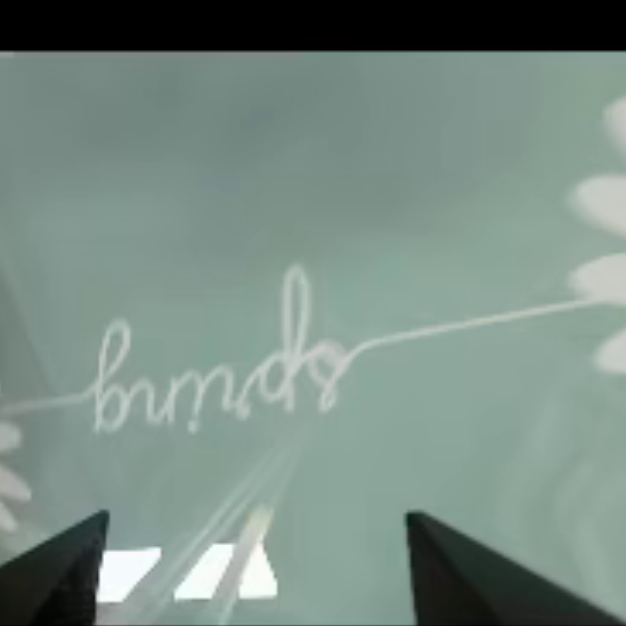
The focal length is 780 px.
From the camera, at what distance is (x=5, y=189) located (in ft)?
0.89

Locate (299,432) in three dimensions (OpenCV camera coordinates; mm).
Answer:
(-5, 41, 264)

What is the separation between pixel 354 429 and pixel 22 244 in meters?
0.13

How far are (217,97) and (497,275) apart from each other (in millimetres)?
97

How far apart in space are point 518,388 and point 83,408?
0.513 feet

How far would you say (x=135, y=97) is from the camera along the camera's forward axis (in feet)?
0.81

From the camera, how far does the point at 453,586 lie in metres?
0.16

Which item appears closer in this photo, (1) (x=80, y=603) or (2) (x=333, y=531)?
(1) (x=80, y=603)

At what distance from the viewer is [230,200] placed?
0.25m

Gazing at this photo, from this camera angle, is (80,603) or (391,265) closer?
(80,603)

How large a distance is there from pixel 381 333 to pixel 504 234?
0.05 m

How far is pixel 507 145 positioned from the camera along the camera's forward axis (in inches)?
8.54

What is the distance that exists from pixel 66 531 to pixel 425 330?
0.12 m

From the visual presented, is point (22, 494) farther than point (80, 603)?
Yes

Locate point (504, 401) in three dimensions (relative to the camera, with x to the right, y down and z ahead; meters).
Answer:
(0.057, 0.027, 0.239)

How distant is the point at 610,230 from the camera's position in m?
0.22

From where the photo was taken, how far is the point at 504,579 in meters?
0.15

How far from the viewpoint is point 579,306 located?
22.4 cm

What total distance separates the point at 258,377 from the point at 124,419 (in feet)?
0.19

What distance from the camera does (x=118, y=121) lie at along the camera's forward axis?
0.25 metres

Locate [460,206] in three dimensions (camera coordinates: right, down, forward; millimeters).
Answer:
(41, -29, 226)
